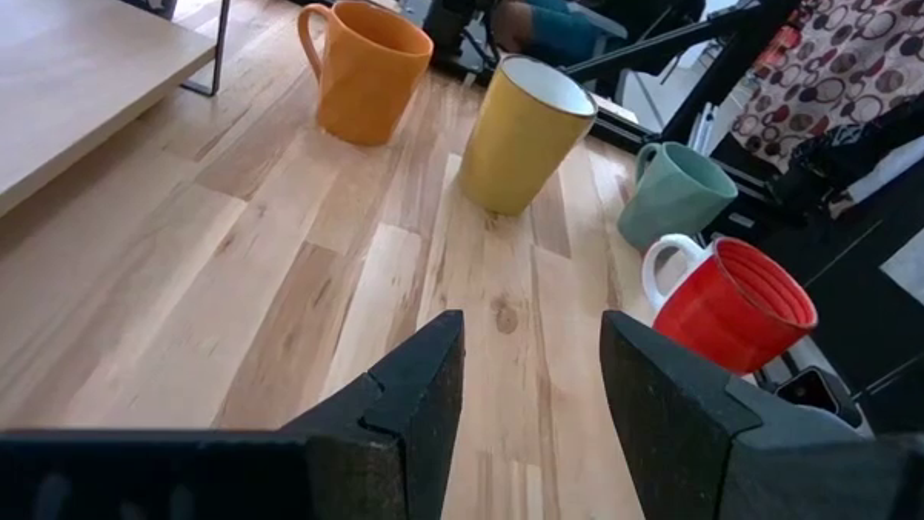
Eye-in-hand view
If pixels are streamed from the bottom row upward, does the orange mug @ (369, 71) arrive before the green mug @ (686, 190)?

No.

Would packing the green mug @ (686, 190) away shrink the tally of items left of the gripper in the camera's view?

No.

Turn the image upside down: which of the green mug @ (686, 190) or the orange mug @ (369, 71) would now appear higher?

The green mug.

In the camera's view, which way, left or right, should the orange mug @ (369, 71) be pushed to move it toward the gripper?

Right.

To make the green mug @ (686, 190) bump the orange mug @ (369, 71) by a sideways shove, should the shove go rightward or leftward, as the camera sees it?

Leftward.

